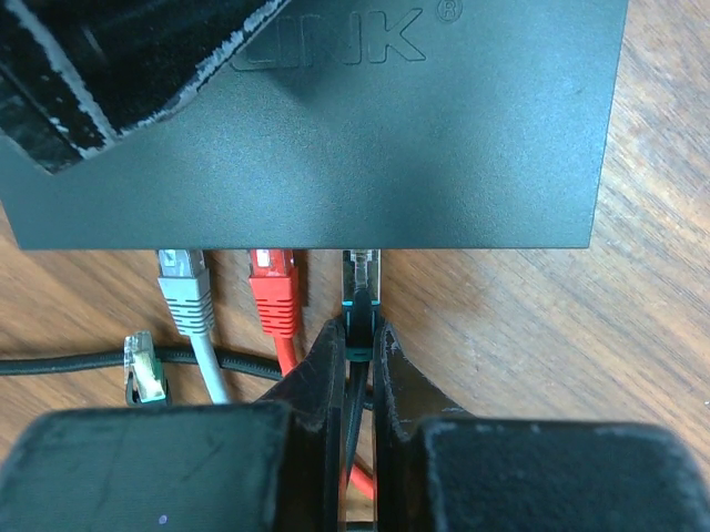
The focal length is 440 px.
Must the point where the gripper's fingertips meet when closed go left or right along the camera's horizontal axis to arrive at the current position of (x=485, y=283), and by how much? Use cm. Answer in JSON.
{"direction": "right", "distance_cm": 4.0}

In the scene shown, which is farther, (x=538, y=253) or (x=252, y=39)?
(x=538, y=253)

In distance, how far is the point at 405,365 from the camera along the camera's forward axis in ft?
0.333

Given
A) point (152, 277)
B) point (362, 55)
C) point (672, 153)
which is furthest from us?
point (152, 277)

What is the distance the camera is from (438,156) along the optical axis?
0.344ft

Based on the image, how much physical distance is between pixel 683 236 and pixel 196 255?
14.6 centimetres

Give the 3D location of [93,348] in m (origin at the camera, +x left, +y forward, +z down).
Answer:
(0.107, 0.171, 0.030)

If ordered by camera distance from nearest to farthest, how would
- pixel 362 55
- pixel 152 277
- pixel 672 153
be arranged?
pixel 362 55 < pixel 672 153 < pixel 152 277

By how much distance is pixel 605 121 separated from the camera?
0.099m

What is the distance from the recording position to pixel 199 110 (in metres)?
0.105

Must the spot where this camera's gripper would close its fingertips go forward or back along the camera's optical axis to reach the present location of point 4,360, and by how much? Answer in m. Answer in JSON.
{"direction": "forward", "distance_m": 0.021}

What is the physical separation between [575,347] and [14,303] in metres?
0.207

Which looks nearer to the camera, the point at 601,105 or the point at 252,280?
the point at 601,105

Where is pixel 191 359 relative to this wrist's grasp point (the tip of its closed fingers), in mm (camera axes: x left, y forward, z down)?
(63, 13, 14)

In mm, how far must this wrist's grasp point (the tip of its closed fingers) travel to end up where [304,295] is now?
21

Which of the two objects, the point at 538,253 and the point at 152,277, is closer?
the point at 538,253

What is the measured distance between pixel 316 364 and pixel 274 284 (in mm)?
39

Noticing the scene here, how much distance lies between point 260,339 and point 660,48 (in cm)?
14.7

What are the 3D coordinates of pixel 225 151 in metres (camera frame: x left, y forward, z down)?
(0.034, 0.108, -0.030)

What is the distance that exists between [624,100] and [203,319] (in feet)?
0.454

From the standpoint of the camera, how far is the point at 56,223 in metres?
0.119

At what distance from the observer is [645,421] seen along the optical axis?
154mm

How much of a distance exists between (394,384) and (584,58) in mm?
83

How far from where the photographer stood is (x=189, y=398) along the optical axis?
175 millimetres

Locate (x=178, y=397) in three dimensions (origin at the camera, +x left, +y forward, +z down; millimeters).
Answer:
(75, 175, 50)

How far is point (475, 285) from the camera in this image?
141mm

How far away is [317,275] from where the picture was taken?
146 millimetres
